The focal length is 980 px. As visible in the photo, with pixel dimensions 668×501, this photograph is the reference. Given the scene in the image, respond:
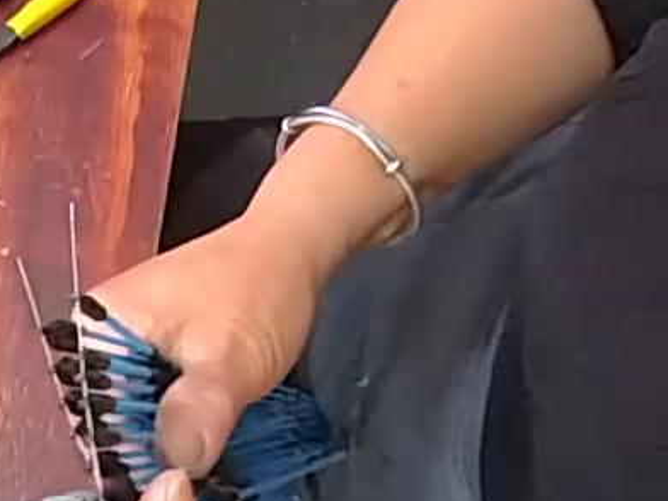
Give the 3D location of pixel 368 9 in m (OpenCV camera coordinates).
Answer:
(0.041, -0.324, 1.346)

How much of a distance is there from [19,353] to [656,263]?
254mm

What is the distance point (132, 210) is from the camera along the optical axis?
0.45 meters

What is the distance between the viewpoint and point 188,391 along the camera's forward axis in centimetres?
26.9

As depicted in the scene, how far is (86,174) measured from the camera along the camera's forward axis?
0.45m

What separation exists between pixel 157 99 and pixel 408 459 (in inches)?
8.36

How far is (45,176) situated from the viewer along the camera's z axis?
0.45 m

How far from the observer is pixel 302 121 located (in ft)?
1.22

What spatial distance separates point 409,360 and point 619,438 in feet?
0.70

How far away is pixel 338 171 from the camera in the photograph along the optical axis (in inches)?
13.64

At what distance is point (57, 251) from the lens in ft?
1.43

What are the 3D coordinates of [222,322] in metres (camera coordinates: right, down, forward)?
(-0.034, 0.022, 0.297)

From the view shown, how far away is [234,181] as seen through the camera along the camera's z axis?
0.65 m

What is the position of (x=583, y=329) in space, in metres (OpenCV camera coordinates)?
(0.070, 0.023, 0.319)

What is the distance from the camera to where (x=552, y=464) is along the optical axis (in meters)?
0.33
